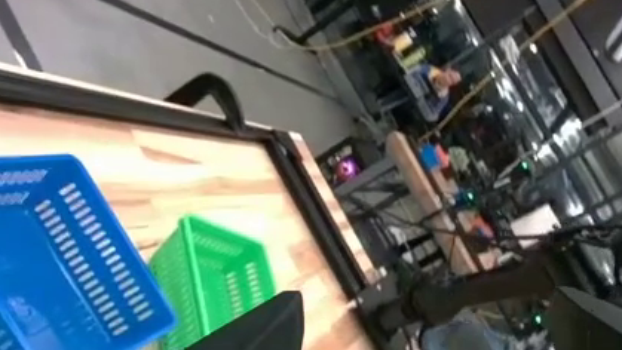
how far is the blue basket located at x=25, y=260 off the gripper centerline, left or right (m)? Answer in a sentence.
I'd say 0.267 metres to the left.
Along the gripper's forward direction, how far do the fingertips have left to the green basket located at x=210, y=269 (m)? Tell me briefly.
0.364 metres forward.
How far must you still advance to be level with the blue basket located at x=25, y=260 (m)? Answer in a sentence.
It's 0.217 metres.
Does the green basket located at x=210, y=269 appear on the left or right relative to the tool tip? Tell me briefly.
My answer: left.
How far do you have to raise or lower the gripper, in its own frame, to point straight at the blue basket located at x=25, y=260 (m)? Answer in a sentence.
The gripper's vertical error to the blue basket located at x=25, y=260, expressed in its own frame, is 0.084 metres down.
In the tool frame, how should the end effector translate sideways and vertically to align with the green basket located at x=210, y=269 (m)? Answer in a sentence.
The gripper should go 0.193 metres to the left and 0.160 metres down.
